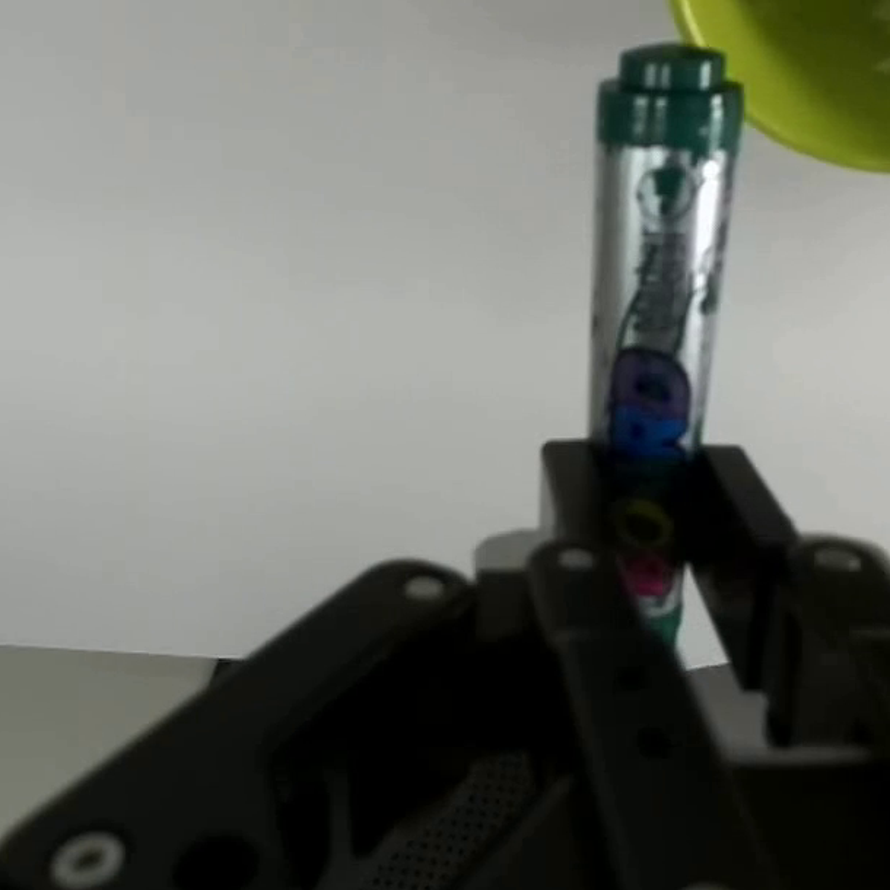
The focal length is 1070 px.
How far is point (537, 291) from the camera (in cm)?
35.6
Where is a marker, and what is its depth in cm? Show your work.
Location: (668, 105)
Edge pixels: (592, 341), (713, 344)
Size in the image = sqrt((713 - 592)^2 + (344 - 341)^2) = 121 px
Actual size: about 1.7 cm
Depth = focal length * actual size / size in the image = 1070 * 1.7 / 121 = 15.0 cm
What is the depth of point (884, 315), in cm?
33.5
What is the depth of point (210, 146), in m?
0.336
